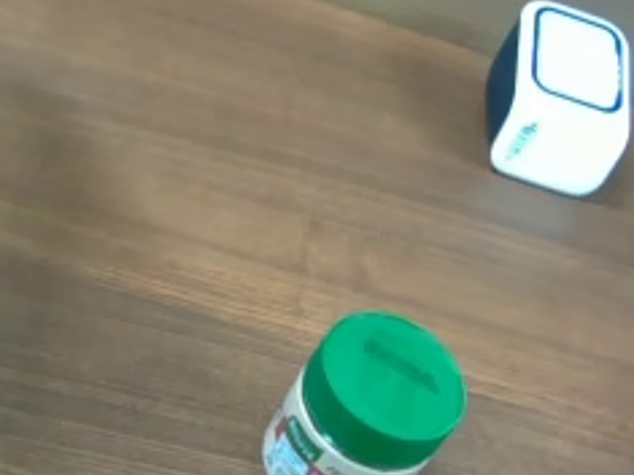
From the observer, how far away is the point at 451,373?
0.387m

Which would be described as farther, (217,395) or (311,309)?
(311,309)

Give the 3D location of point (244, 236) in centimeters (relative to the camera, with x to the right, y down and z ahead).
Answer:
(-4.5, -0.1, 52.8)

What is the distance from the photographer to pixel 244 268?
1.666ft

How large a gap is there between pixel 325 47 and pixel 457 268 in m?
0.233

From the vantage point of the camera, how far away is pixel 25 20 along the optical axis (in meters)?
0.602

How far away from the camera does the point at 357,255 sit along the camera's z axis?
21.62 inches

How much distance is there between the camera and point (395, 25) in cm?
76.8

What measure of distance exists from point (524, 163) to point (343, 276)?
0.653 feet

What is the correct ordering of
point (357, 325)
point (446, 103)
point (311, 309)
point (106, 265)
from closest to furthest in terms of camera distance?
point (357, 325) < point (106, 265) < point (311, 309) < point (446, 103)

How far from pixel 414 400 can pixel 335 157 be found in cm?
27.2

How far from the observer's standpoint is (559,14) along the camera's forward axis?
2.235 feet

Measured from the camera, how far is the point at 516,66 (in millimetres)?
657

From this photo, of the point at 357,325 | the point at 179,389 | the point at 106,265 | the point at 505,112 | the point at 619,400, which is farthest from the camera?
the point at 505,112

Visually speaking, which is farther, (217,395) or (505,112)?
(505,112)

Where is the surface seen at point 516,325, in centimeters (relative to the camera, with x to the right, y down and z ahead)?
(12.1, 5.4, 55.6)

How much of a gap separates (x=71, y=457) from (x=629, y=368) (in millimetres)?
351

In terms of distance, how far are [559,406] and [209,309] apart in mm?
210

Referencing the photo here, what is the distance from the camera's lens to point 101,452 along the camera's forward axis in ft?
1.295

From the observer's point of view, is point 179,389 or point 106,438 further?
point 179,389

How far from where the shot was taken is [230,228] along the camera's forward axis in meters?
0.528

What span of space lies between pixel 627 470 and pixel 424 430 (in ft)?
0.645

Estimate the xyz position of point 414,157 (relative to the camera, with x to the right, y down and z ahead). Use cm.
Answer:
(6.8, -5.8, 64.4)
